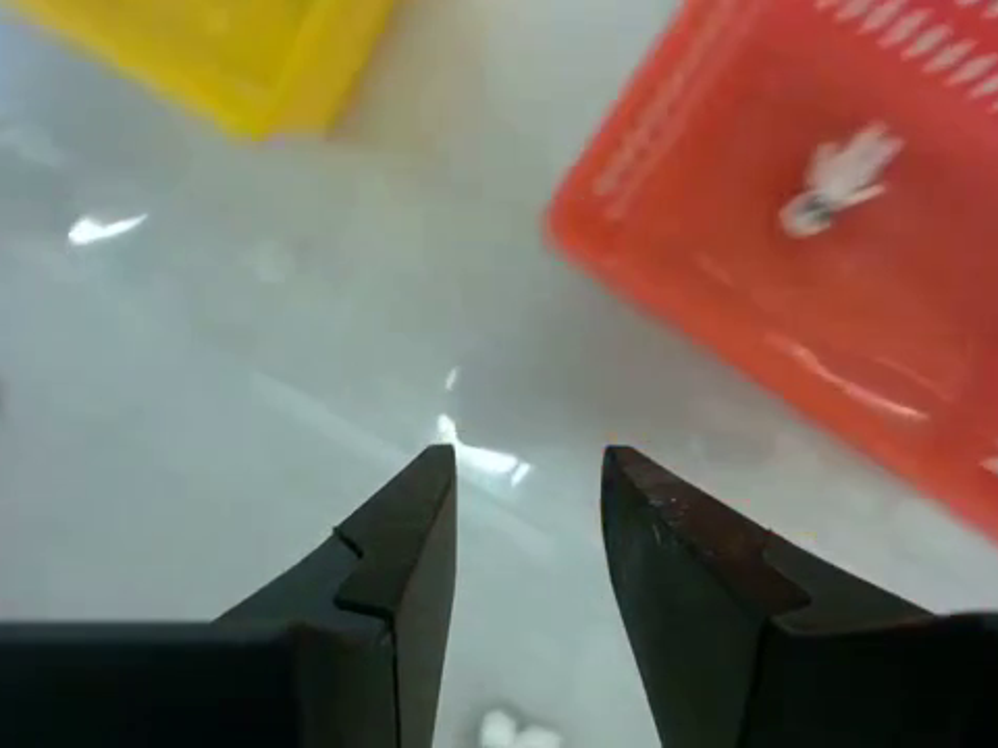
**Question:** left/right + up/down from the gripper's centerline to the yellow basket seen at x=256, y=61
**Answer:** Adjust 0.085 m to the left and 0.074 m up.

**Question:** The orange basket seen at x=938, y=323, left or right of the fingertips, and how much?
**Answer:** Roughly 0.125 m to the right for the orange basket seen at x=938, y=323.

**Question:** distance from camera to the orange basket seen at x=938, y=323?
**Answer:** Its depth is about 0.198 m.

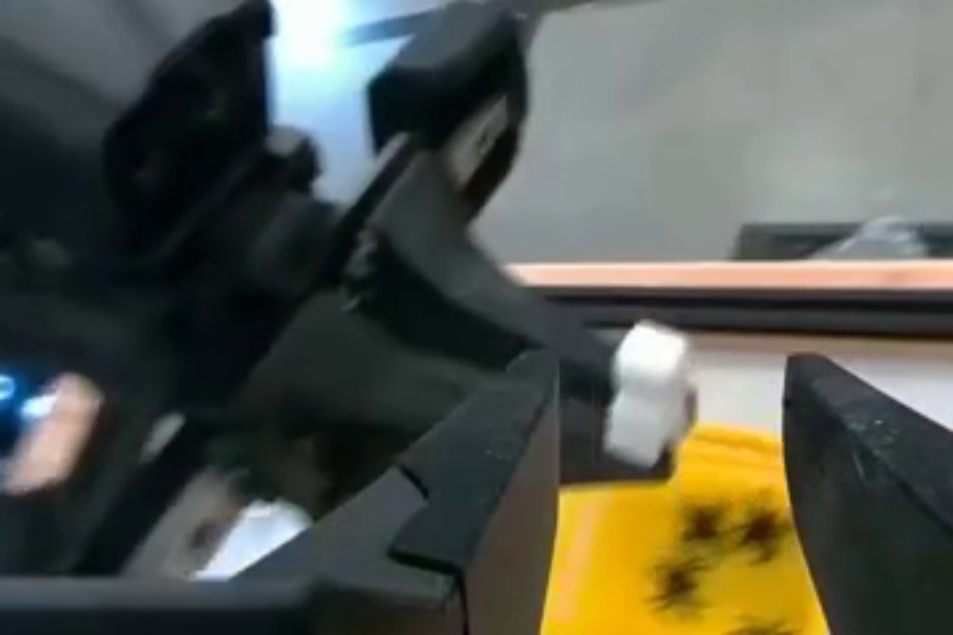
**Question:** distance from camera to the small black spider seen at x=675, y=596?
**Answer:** Its depth is about 0.403 m.

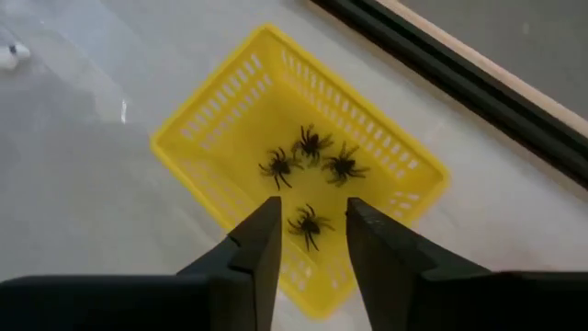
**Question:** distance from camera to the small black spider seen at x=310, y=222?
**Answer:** Its depth is about 0.220 m.

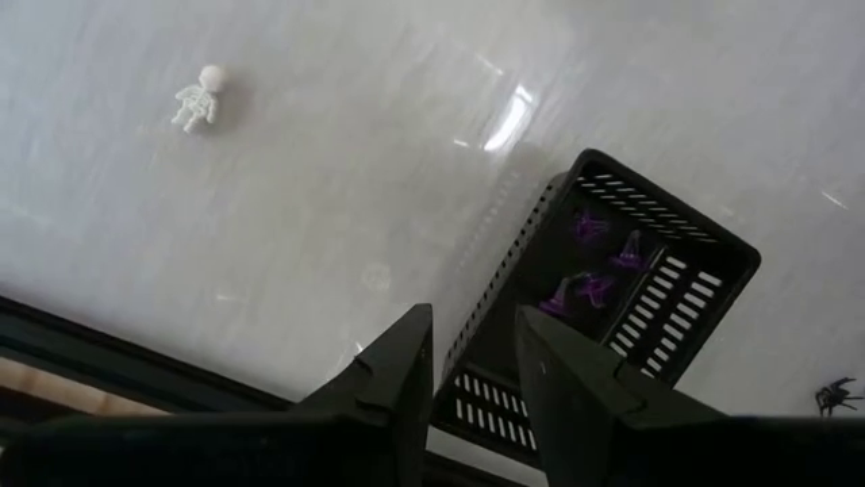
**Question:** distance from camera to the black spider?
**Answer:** Its depth is about 0.309 m.

